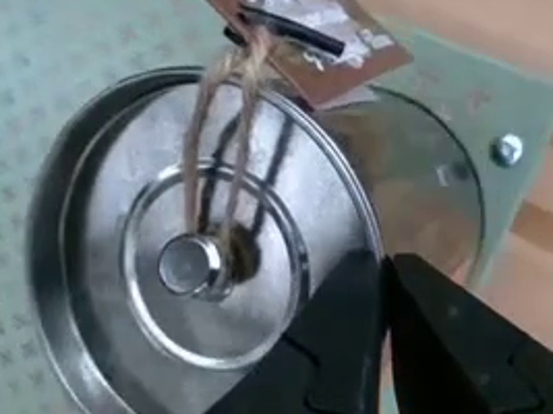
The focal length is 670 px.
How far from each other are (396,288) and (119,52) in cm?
16.9

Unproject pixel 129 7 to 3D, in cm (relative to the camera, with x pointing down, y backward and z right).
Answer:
(-6.9, -23.0, -5.0)

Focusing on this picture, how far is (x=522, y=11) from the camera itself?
30.8 centimetres

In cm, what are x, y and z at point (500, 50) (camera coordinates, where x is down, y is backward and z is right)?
(-7.6, -31.3, 10.9)

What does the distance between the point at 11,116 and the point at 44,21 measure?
0.037 metres

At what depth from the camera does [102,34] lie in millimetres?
234

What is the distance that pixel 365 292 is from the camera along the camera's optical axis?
8.8cm

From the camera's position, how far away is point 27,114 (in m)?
0.249

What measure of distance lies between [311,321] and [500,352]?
22 mm

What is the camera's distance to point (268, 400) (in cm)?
6.2

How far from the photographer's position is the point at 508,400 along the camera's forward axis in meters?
0.060

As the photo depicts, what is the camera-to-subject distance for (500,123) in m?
0.187

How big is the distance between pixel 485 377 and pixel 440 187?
0.127 meters

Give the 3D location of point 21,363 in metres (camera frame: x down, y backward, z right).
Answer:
(0.056, -0.253, -0.091)

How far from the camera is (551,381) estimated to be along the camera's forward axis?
63 mm

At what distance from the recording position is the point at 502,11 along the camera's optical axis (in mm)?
312
